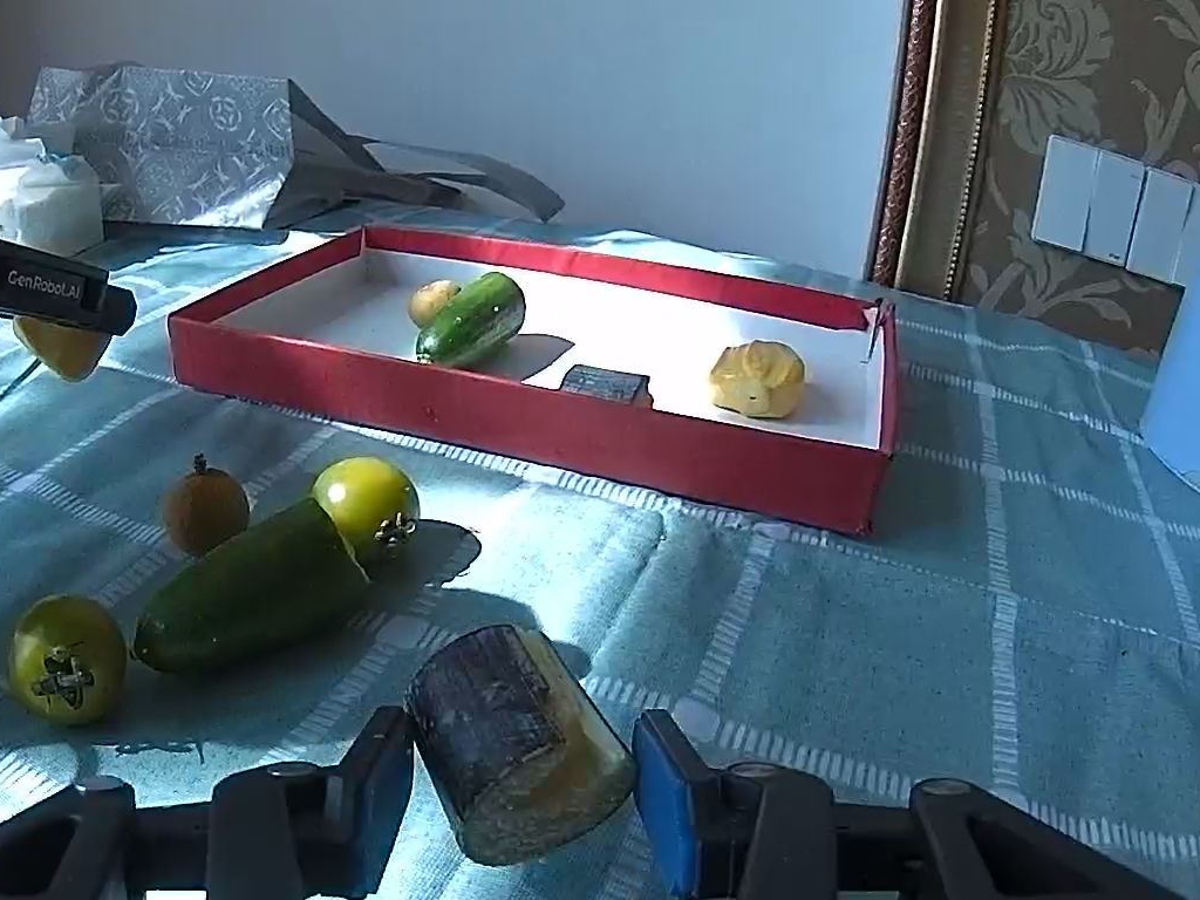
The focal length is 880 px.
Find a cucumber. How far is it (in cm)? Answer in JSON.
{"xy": [256, 588], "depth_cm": 22.8}
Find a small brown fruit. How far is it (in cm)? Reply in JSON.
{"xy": [205, 506], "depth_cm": 26.9}
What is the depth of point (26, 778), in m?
0.191
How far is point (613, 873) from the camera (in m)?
0.184
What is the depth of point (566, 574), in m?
0.279
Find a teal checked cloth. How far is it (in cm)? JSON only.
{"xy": [1000, 676], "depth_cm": 24.3}
